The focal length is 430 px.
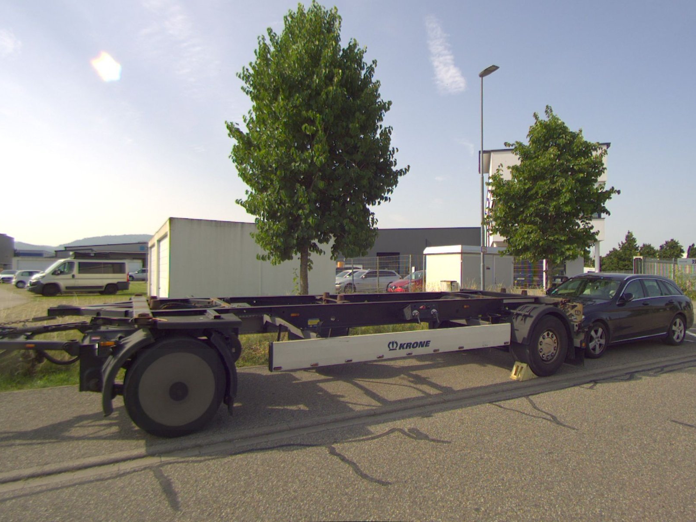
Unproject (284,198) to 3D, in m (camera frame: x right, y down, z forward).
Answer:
(-1.12, -1.05, 7.56)

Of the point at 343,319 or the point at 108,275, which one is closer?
the point at 343,319

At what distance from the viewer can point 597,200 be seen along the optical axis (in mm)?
10794

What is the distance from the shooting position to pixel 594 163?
11182 mm

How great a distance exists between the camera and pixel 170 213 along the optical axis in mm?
14037

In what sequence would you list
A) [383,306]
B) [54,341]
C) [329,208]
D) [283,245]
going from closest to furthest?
[383,306] < [54,341] < [283,245] < [329,208]

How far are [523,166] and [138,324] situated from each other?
33.2 feet

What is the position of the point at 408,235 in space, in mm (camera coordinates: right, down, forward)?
(10061, -4034, 71357)

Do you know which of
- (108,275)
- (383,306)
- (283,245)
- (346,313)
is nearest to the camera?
(346,313)

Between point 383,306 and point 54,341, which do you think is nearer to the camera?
point 383,306

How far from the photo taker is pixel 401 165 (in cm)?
850

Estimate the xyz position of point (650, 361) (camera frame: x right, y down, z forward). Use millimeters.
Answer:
(5179, 1657, 7162)

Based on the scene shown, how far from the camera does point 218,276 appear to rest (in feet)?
48.3

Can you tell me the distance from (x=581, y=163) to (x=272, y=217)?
7992 millimetres

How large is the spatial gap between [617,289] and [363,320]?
5.64 m

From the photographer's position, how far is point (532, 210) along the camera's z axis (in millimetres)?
10854

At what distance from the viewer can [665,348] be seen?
8065 mm

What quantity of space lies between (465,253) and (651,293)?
8100 mm

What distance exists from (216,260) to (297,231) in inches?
320

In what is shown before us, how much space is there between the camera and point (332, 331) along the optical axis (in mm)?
6141

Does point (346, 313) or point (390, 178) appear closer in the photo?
point (346, 313)

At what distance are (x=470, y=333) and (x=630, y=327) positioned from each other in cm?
460

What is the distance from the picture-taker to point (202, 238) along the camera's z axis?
1449 centimetres
